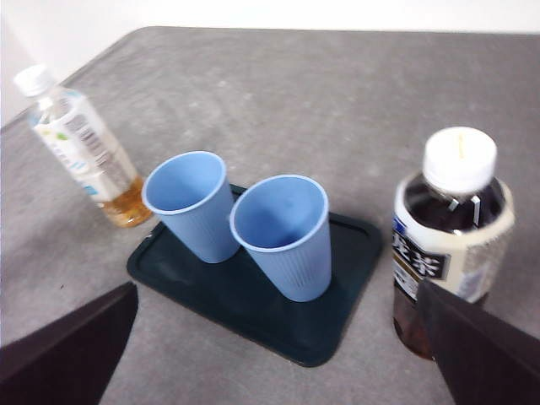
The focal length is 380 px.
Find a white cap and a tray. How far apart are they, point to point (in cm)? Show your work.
White cap: pixel (460, 156), depth ≈ 18.5 cm
Tray: pixel (231, 293), depth ≈ 39.5 cm
Offset across the image ≈ 17.9 cm
Depth offset = 39.5 − 18.5 = 21.0 cm
Distance = √(offset across the image² + depth offset²) = √(17.9² + 21.0²) = 27.6 cm
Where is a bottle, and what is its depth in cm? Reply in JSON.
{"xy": [454, 210], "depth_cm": 19.8}
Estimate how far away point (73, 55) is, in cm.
116.0
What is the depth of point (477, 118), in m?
0.48
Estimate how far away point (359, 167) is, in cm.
47.3
